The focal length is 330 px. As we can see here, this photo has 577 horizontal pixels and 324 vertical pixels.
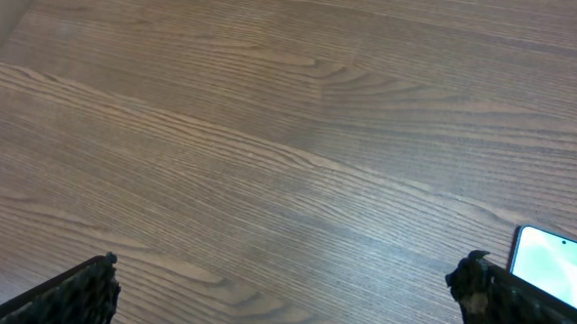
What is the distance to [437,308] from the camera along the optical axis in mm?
327

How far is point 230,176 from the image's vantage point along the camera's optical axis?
15.27 inches

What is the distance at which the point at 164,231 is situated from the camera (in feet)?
1.230

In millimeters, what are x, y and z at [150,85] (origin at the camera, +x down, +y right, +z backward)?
(-103, -187, -439)

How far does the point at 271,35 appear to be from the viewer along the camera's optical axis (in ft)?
1.461

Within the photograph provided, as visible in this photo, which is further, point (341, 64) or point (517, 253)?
point (341, 64)

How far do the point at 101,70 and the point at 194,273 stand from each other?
0.313m

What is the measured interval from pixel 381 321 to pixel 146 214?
0.916 ft

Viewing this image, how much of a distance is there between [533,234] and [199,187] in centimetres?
35.2

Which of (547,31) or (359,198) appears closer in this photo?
(359,198)

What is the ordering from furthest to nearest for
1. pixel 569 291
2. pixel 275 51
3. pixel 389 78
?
pixel 275 51, pixel 389 78, pixel 569 291

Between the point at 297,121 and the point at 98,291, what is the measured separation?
1.093ft

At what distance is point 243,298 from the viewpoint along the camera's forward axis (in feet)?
1.131

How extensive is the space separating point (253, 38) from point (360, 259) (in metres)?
0.311

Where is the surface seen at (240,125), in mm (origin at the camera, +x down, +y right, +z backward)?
(-45, -60, -407)

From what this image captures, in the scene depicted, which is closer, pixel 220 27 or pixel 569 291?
pixel 569 291

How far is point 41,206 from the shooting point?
399 millimetres

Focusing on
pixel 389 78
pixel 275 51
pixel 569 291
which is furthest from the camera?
pixel 275 51

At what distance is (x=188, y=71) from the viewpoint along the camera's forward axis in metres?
0.441

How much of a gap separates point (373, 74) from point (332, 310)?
27.4 centimetres

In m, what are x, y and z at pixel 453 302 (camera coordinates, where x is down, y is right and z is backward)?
(0.136, 0.159, -0.327)

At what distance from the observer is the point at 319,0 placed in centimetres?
45.6

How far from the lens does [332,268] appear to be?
34.6cm
